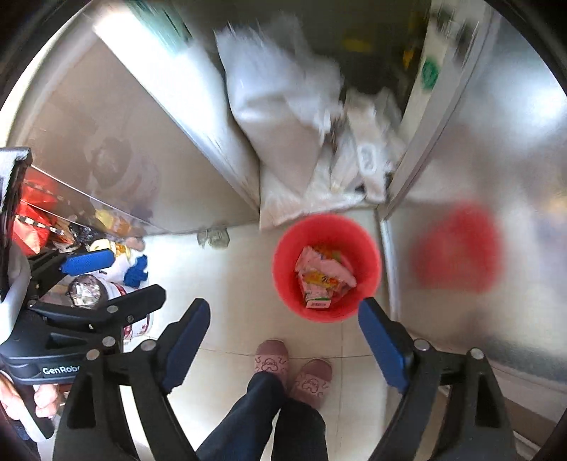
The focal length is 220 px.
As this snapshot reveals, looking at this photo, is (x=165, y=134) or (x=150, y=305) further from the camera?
(x=165, y=134)

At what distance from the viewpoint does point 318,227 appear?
0.46 metres

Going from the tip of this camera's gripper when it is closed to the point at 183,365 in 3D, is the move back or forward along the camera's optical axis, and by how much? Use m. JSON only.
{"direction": "back", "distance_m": 0.055}

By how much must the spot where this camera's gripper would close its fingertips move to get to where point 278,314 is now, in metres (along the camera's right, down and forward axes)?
(-0.024, 0.192, 0.531)

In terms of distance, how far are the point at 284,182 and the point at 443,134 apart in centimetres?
39.6

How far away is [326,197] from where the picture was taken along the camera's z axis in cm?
54.7

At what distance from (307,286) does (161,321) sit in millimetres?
641

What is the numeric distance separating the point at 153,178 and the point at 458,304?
22.26 inches

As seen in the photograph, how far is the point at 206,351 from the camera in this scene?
0.68 metres

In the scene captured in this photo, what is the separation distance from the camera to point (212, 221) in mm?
684

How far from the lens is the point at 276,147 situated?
15.69 inches

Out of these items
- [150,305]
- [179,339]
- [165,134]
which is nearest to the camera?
[179,339]

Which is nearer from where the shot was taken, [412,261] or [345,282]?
[412,261]

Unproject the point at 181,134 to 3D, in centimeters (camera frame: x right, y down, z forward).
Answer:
(-14.3, -14.7, 24.9)

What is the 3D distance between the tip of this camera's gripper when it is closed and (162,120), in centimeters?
26.1

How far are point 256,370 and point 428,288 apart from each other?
52.7cm

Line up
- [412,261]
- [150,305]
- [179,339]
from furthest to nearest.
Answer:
[412,261] > [150,305] > [179,339]

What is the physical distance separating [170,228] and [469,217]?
2.744 feet

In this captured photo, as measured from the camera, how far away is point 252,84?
263 mm

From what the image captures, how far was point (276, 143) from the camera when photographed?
1.267 feet

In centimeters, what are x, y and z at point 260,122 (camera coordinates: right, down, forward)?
(-4.2, -20.1, 32.6)

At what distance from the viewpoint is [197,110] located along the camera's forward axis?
10.56 inches

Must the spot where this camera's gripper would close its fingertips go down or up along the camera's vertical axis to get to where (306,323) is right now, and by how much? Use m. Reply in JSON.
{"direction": "down", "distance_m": 0.214}

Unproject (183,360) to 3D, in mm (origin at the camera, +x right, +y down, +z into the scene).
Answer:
(-43, 50, 75)

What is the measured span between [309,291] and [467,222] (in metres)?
0.40

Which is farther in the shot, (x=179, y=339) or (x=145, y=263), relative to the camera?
(x=145, y=263)

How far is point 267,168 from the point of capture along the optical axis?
568 mm
